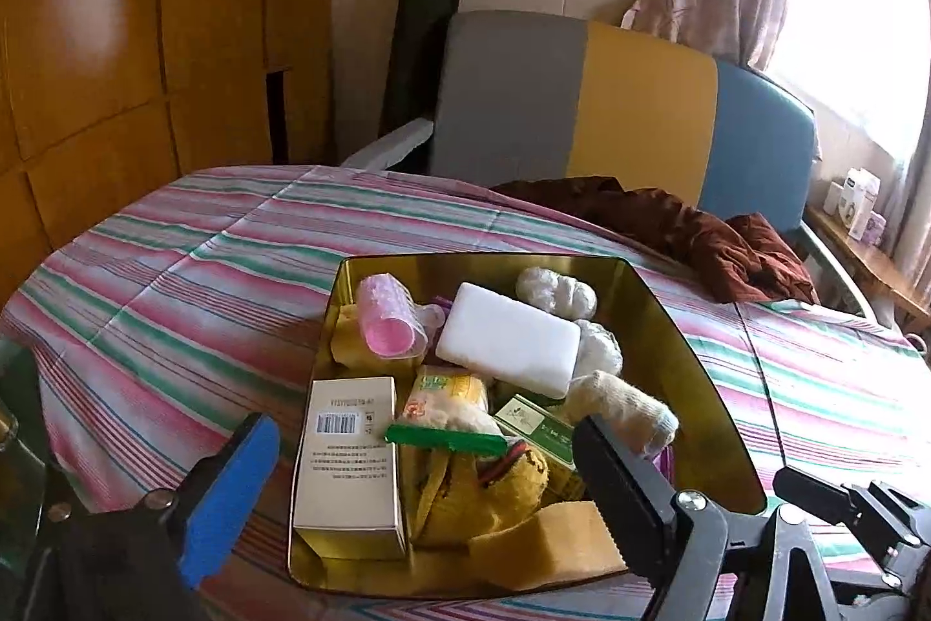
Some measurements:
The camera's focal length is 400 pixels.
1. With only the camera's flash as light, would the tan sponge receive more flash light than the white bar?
Yes
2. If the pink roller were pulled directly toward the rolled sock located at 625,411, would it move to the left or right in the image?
Right
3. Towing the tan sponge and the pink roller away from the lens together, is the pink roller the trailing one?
No
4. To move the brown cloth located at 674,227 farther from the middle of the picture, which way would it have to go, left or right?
Right
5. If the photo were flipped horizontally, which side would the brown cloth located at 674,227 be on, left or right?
Left
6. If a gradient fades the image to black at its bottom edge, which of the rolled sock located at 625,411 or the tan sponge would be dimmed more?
The tan sponge
